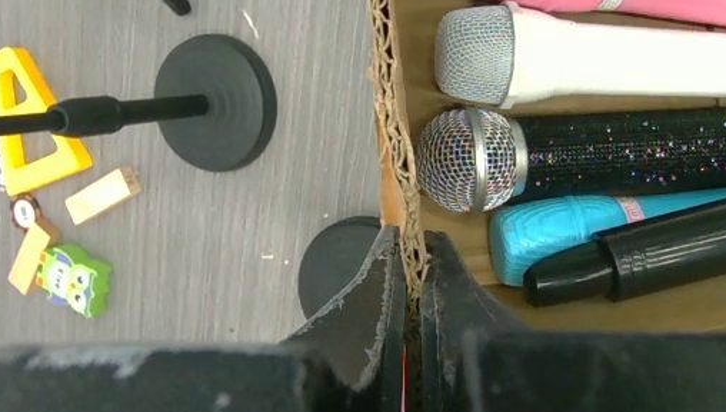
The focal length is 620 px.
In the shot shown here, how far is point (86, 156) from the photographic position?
0.580 m

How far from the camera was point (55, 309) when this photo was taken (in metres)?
0.643

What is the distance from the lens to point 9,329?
0.678m

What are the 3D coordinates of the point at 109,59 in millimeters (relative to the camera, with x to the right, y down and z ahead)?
(-217, -128, 550)

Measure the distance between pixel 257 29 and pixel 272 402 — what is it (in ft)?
1.566

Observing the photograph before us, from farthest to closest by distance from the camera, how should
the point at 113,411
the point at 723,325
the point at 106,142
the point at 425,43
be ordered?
the point at 106,142 > the point at 425,43 > the point at 723,325 > the point at 113,411

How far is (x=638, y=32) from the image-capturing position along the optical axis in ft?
0.868

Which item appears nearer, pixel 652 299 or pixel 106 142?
pixel 652 299

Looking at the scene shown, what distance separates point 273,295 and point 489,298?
0.442m

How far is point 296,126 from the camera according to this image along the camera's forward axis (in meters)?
0.486

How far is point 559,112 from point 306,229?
262 millimetres

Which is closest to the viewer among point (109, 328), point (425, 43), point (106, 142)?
point (425, 43)

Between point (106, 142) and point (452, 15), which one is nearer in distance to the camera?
point (452, 15)

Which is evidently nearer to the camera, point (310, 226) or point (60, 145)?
point (310, 226)

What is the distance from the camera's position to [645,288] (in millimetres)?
256

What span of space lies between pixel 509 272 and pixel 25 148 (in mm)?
513

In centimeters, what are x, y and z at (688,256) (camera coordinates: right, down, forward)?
(13.9, 2.2, 25.3)

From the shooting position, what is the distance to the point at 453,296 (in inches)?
3.87

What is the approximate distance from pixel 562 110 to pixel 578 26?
43 mm

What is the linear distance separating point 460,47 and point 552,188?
0.077 metres

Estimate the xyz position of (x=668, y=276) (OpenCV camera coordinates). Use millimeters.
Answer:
(131, 31, 255)

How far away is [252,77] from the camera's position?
47.8 centimetres

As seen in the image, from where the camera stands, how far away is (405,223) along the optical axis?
12.1cm
